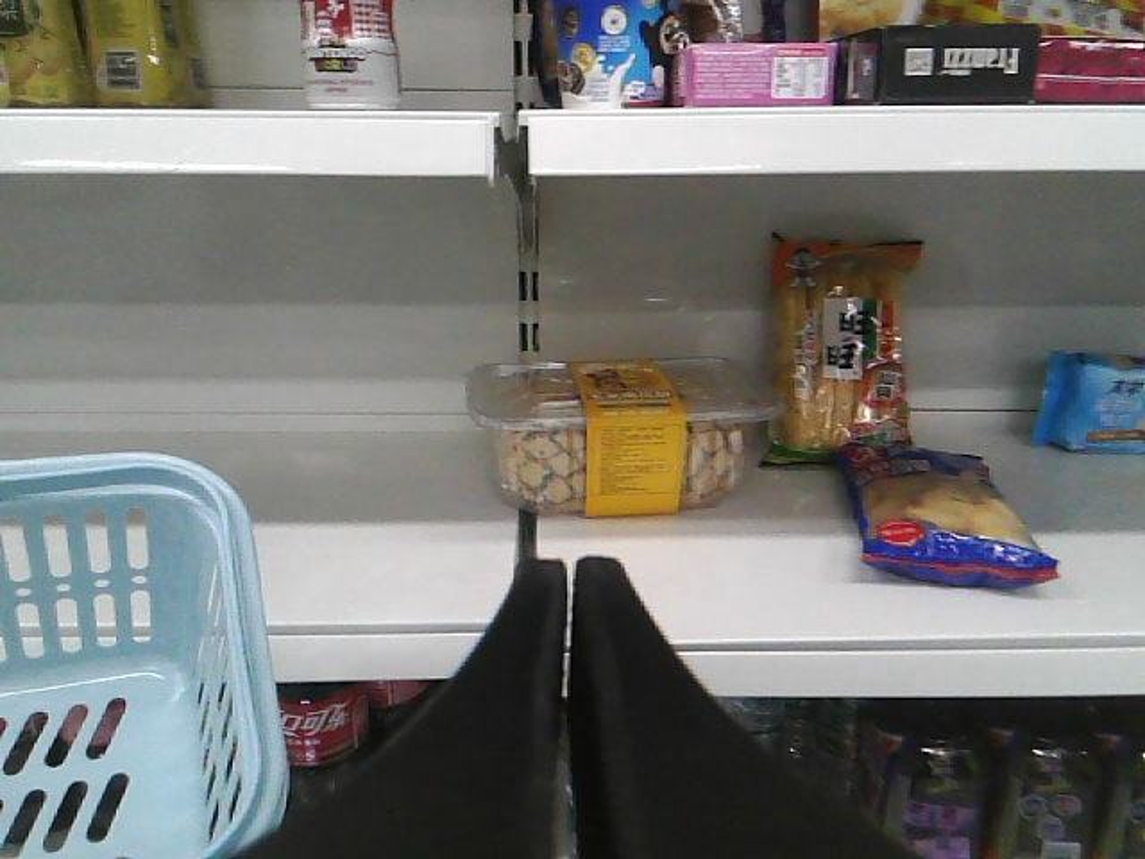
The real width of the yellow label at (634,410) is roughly 7.1 centimetres.
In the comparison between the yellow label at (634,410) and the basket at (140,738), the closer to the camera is the basket.
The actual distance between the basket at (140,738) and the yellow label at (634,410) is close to 36.2 centimetres.
